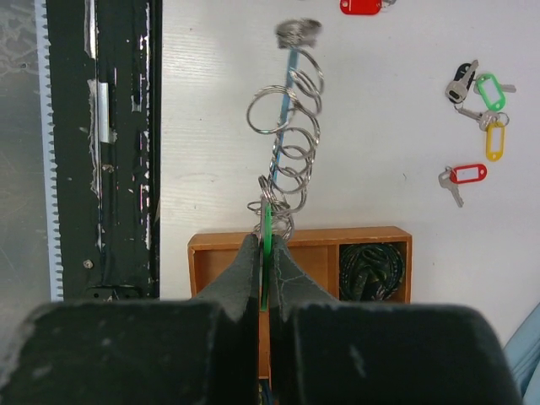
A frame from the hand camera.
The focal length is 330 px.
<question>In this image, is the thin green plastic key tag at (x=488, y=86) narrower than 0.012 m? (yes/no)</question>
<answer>no</answer>
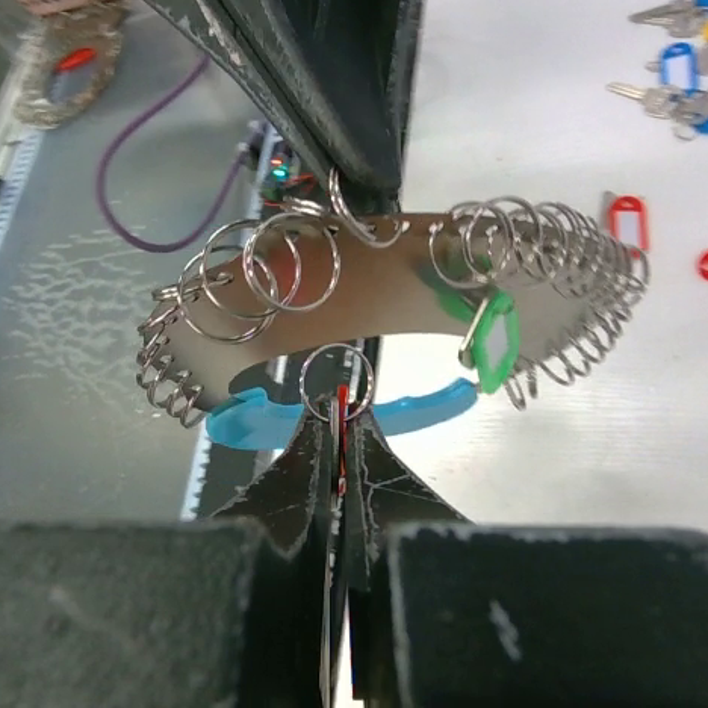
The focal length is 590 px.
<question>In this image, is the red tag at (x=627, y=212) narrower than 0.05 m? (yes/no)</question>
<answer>yes</answer>
